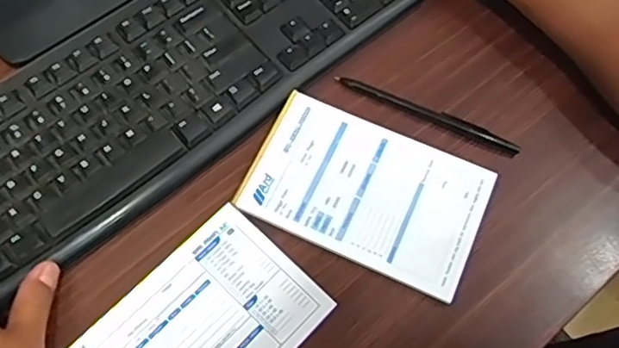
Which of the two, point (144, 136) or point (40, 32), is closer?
point (144, 136)

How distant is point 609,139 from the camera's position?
18.74 inches

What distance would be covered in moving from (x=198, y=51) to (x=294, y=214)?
6.02 inches

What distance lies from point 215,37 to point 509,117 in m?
0.245

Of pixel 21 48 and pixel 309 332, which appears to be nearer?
pixel 309 332

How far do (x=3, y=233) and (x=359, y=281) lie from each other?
247 millimetres

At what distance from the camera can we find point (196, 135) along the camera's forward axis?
45.2 centimetres

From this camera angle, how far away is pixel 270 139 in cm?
45.9

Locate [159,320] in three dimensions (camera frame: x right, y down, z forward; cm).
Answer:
(-10.1, 9.9, 40.8)

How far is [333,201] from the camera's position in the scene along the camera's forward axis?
443 millimetres

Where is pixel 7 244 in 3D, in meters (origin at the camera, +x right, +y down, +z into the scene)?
(-0.205, 0.048, 0.412)

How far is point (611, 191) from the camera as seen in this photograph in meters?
0.461

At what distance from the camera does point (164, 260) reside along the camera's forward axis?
429mm

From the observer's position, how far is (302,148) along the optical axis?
459mm

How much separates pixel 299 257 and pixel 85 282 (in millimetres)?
148

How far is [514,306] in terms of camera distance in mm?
426

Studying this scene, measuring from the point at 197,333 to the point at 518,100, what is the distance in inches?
12.15

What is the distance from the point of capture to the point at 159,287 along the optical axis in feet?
1.375

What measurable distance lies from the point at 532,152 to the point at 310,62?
0.187 m

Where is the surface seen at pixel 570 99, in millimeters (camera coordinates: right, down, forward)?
(211, -60, 490)

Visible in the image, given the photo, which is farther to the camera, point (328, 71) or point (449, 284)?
point (328, 71)
